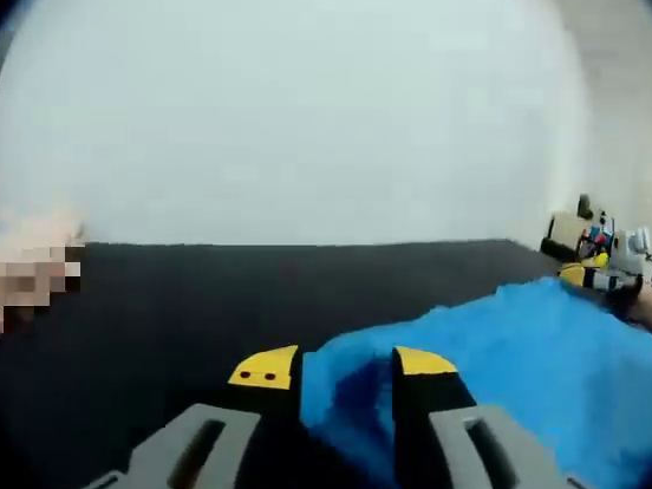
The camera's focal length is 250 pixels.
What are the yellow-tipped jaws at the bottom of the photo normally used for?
Gripping and picking up objects.

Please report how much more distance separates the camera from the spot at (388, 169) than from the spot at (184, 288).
18.0 cm.

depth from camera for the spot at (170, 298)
19.8 cm.

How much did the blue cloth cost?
Can't tell from the photo.

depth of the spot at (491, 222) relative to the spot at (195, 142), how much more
31.1 cm.

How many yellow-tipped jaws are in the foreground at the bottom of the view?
There are two yellow-tipped jaws in the foreground.

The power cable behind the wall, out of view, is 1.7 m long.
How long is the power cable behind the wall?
1.7 m

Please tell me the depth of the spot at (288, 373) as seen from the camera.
8.8 cm.

